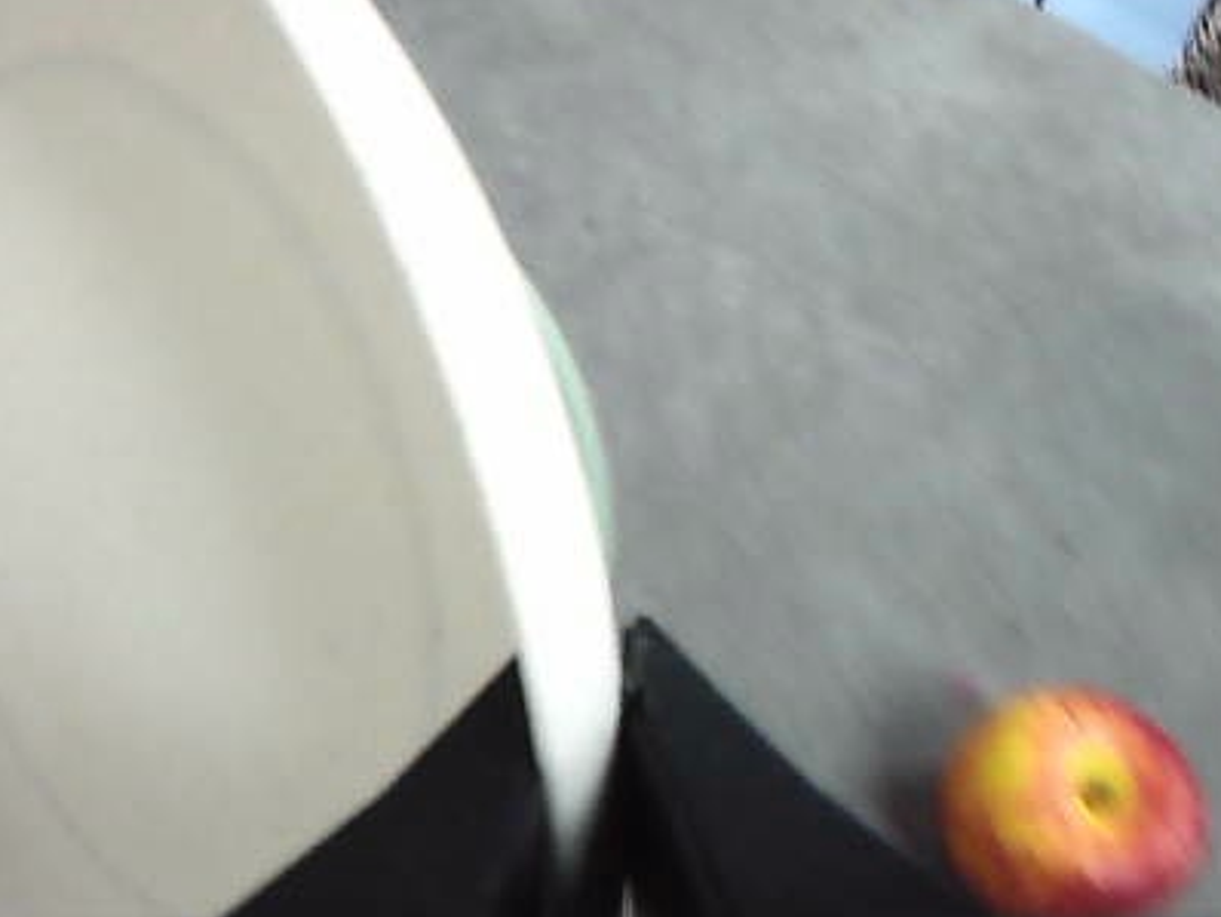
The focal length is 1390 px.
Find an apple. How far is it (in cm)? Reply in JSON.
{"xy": [1075, 805], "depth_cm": 40.1}
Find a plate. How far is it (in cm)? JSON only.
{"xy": [115, 461], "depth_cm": 19.2}
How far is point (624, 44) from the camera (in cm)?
72.9
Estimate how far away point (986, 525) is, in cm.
55.2
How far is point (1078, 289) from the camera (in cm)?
66.0
